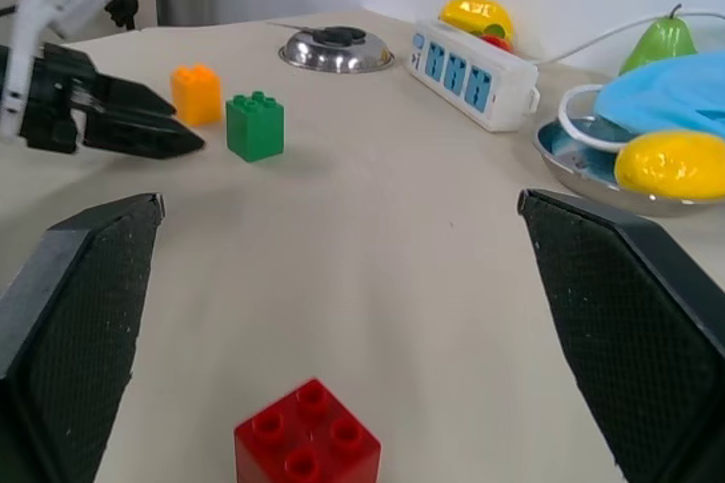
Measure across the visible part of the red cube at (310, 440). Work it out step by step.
True size ≈ 4.2 cm
Edge pixels: (235, 440), (379, 440)
Size in pixels = 379 − 235 = 144 px
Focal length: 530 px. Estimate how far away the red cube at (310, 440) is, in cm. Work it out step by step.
Distance from the camera = focal length × true size / size in pixels = 530 × 4.2 / 144 = 15.5 cm
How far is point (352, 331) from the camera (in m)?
0.24
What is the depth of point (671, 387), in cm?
6.3
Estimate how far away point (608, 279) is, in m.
0.07
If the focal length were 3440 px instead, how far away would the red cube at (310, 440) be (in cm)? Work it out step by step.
Distance from the camera = focal length × true size / size in pixels = 3440 × 4.2 / 144 = 100.3 cm
